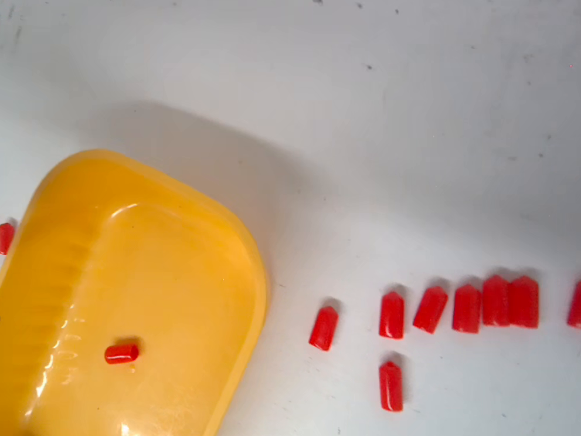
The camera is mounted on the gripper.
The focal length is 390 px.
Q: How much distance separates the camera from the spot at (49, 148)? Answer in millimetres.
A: 289
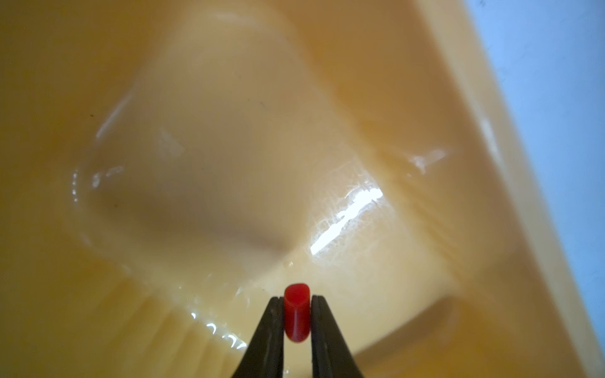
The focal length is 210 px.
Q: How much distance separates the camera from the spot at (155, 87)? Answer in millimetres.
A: 90
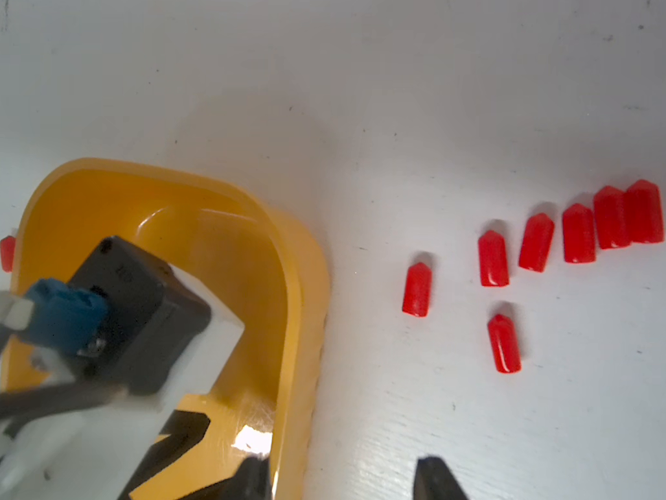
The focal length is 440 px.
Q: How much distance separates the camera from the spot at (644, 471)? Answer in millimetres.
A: 187
